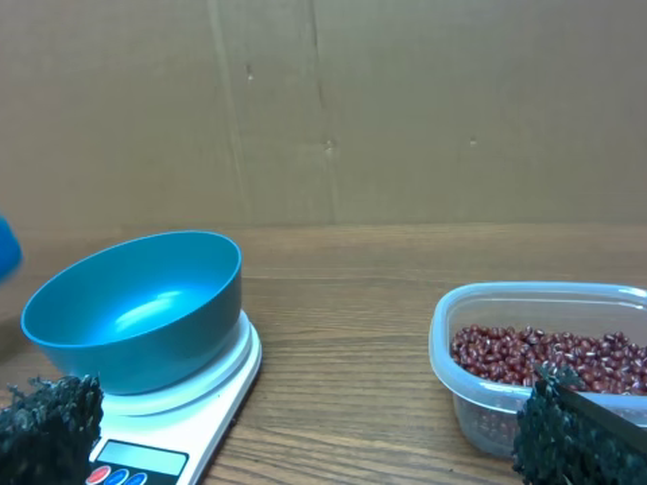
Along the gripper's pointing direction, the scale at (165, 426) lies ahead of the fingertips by 15.3 cm.
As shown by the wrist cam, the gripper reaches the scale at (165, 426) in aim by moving down.
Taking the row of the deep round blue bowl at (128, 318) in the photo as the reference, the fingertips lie below it.
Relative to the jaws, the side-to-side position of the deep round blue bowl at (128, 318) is 17.5 cm to the left.
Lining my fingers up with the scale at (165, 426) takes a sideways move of 10.8 cm to the left.
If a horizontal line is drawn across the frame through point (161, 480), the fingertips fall above it.
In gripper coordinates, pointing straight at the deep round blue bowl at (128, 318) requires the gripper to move down.
